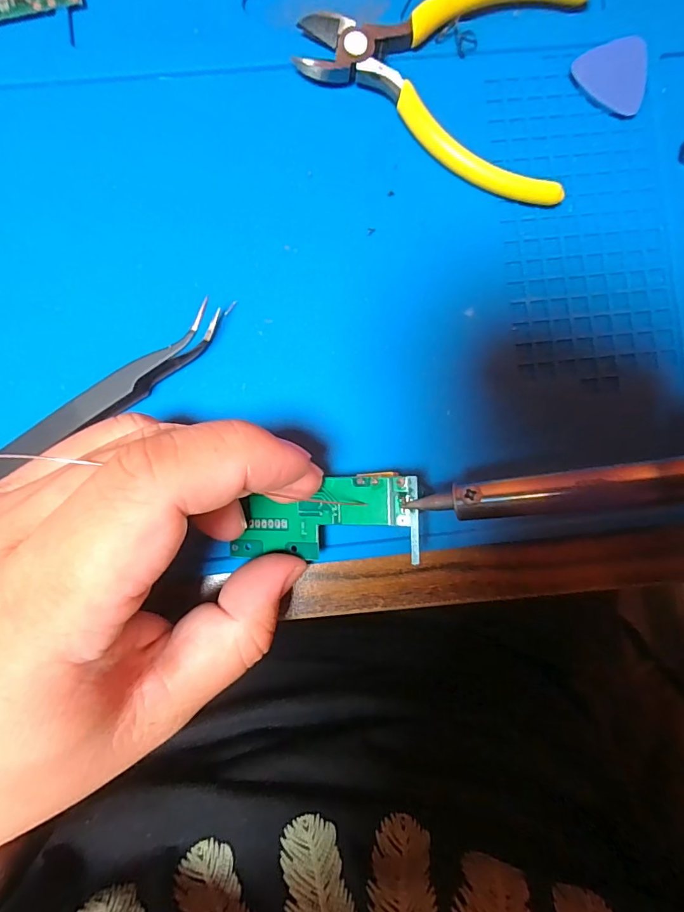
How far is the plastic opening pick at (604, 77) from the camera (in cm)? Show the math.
Edge pixels: (622, 37), (622, 118)
Physical size ~ 3.1 cm
Apparent size = 118 - 37 = 81 px
Focal length ~ 460 px
Distance = focal length * physical size / apparent size = 460 * 3.1 / 81 = 17.6 cm
